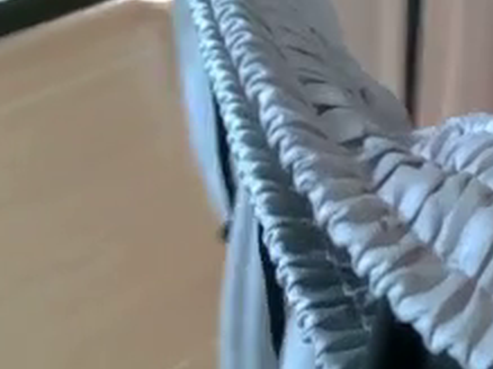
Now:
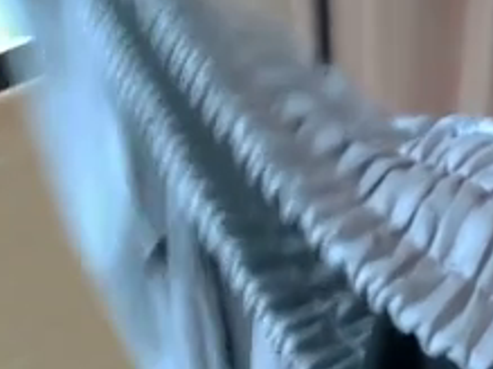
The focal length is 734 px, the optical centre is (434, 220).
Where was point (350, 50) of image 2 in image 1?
out of view
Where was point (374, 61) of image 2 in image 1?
out of view
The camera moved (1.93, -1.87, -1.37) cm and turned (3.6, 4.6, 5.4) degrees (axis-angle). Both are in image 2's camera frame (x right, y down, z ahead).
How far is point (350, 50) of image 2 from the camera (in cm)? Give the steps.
Match in image 1: out of view, so can't triangulate
Depth by eye ≈ 102.6 cm
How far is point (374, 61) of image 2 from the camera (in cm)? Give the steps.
Match in image 1: out of view, so can't triangulate
Depth by eye ≈ 100.3 cm
